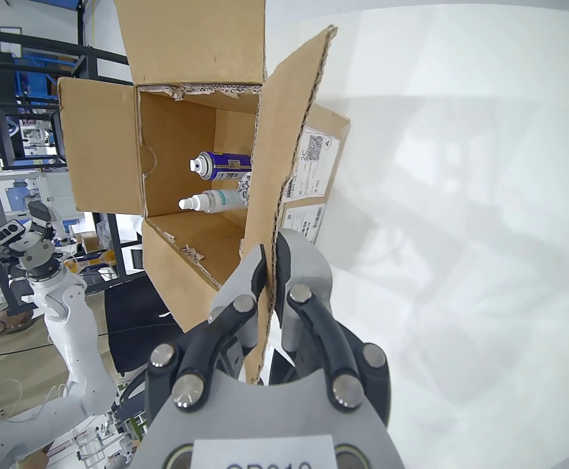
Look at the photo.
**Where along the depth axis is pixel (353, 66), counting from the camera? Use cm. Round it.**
Estimated at 26 centimetres.

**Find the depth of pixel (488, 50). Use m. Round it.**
Maybe 0.17 metres.

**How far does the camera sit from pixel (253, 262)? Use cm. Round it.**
About 10 centimetres from the camera.

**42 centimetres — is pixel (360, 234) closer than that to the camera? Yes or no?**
yes

